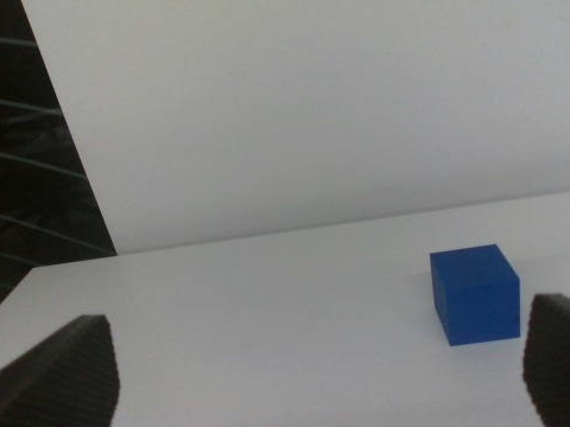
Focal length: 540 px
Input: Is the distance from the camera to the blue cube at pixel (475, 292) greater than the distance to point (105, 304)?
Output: No.
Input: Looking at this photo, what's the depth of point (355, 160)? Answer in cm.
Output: Roughly 61.3 cm.
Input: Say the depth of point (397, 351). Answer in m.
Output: Close to 0.394 m.
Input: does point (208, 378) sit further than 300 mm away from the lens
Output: Yes.
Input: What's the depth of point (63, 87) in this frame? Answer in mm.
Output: Roughly 586 mm from the viewpoint.
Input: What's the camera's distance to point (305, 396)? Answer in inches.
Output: About 14.5 in.
